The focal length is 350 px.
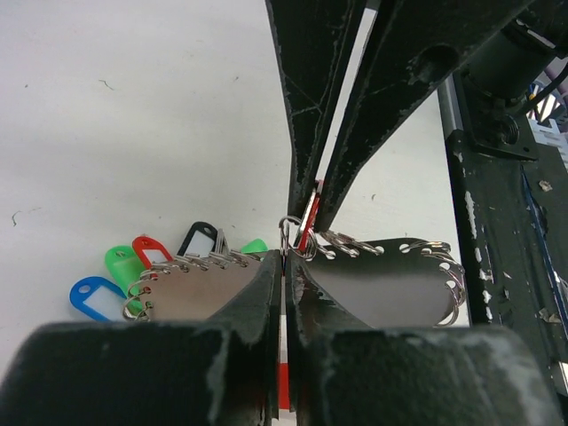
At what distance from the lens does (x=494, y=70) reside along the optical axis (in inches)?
13.46

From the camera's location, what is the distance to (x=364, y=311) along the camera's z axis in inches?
5.74

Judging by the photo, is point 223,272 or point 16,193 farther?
point 16,193

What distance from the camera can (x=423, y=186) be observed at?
11.67 inches

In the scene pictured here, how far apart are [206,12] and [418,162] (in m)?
0.277

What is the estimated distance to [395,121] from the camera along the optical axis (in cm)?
8.1

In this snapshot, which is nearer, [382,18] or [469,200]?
[382,18]

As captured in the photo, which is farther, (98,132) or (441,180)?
(441,180)

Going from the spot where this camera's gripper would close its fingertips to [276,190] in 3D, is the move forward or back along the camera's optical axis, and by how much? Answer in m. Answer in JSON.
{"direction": "forward", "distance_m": 0.116}

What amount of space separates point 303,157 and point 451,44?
0.155ft

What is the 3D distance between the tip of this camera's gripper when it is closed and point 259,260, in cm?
1.4

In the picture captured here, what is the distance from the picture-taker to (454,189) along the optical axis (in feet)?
0.999

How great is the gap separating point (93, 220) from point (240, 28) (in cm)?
25.9

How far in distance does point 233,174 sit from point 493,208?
222 millimetres

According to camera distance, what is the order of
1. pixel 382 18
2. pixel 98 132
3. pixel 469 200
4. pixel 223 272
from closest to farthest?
pixel 382 18, pixel 223 272, pixel 98 132, pixel 469 200

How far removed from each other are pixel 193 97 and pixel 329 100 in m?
0.250

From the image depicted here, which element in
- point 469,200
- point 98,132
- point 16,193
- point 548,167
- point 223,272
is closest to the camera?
point 223,272

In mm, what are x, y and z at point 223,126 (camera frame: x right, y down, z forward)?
(-55, -72, 290)

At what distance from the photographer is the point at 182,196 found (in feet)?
0.812

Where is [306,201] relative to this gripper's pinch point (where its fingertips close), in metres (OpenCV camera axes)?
(0.008, -0.023, -0.032)

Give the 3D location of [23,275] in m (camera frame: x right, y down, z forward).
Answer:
(-0.155, 0.037, 0.200)

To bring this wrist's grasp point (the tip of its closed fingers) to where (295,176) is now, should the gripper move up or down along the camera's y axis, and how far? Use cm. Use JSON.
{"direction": "up", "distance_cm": 3.0}

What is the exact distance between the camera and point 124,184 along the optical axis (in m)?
0.244

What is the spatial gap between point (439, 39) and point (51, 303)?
226 mm

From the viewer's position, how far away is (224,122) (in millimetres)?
293

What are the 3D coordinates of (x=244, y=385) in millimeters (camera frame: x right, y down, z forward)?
(-6, 22, 44)

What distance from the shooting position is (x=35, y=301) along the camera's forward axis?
19.4cm
